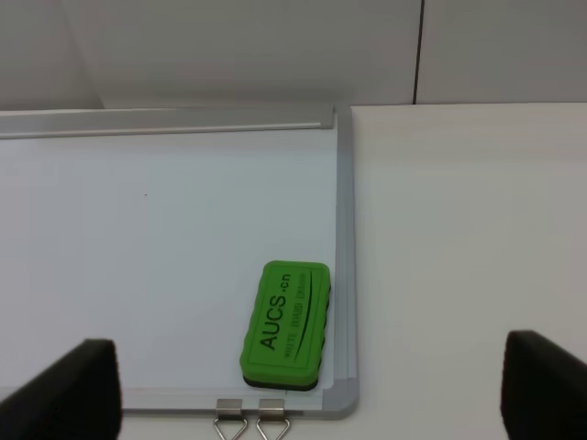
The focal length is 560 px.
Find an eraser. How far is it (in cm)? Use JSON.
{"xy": [284, 327], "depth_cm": 42.2}
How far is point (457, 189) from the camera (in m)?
0.536
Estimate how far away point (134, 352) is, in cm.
44.5
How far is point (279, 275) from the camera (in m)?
0.460
